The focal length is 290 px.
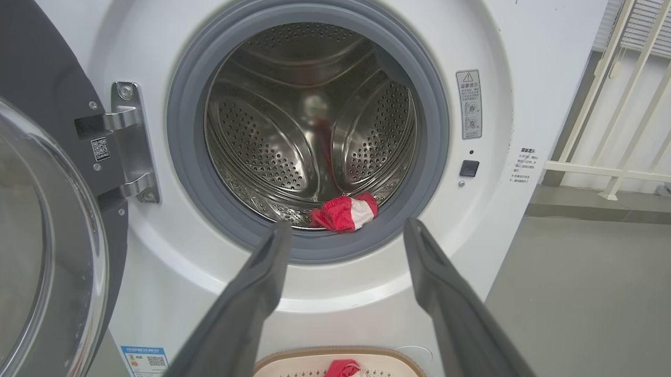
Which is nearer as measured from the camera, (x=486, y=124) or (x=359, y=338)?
(x=486, y=124)

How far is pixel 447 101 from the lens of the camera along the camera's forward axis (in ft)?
1.114

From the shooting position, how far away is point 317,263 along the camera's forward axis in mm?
427

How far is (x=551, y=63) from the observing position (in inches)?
12.16

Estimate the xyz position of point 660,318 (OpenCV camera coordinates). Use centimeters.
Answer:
(100.3, 40.1, 77.2)

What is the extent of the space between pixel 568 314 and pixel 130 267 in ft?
3.520

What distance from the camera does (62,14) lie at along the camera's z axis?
26.4cm

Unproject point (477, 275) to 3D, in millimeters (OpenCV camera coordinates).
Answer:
(222, 136, 431)

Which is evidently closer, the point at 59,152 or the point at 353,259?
the point at 59,152

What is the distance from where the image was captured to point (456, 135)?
357mm

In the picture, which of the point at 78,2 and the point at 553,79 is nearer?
the point at 78,2

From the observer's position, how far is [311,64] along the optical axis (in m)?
0.622

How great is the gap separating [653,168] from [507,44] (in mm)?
1782

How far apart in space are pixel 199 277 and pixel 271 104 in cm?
42.5

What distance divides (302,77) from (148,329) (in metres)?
0.556

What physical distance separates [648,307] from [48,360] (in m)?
1.410

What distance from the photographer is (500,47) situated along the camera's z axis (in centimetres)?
30.2

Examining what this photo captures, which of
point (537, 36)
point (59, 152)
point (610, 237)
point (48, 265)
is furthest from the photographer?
point (610, 237)

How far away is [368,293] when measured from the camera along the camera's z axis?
1.460ft

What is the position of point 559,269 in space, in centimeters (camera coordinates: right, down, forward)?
(82.1, 29.6, 98.5)

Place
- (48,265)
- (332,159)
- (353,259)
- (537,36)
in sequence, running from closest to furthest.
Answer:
(48,265) < (537,36) < (353,259) < (332,159)

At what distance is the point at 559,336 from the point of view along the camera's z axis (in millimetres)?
701

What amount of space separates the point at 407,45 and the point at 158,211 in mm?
362
